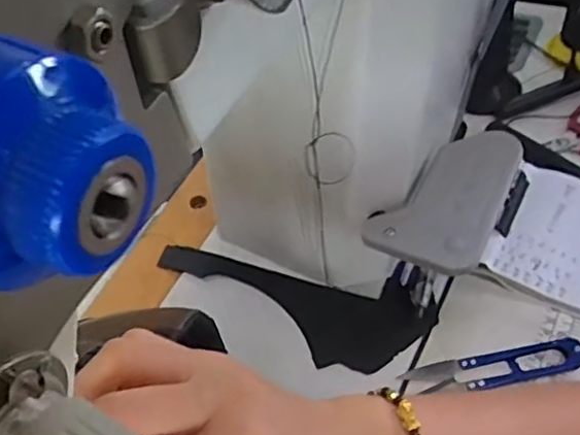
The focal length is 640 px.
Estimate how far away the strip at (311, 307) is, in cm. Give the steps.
Edges: (159, 265), (414, 289)
Actual size ≈ 18.6 cm
Size in pixels = √((414 - 159)² + (289 - 265)²) = 256 px
Distance from the camera = focal length × actual size / size in pixels = 640 × 18.6 / 256 = 46.5 cm
